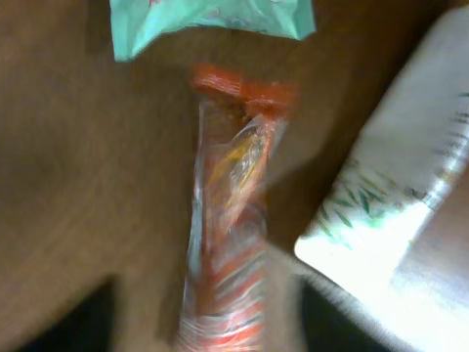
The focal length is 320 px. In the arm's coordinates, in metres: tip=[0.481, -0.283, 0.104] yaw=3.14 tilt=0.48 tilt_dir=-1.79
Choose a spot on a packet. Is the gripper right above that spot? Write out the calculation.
Packet: pixel (243, 107)
Going straight down, the gripper lands at: (186, 236)
Gap right in the picture ≈ 0.035 m
Gap up in the picture ≈ 0.083 m
Picture right, in the arm's axes = (cos(yaw), sin(yaw)) = (cos(3.14), sin(3.14)) = (-1.000, 0.002)
Picture up, in the arm's axes = (-sin(yaw), cos(yaw)) = (-0.002, -1.000)
Move = gap right * picture right + gap up * picture up = 0.035 * (-1.000, 0.002) + 0.083 * (-0.002, -1.000) = (-0.035, -0.083) m
Goal = tip + move = (0.481, -0.283) + (-0.035, -0.083) = (0.446, -0.366) m
Distance to move = sqrt((-0.035)^2 + (-0.083)^2) = 0.090 m
Lined up (within 0.02 m)? 0.090 >= 0.02, so no
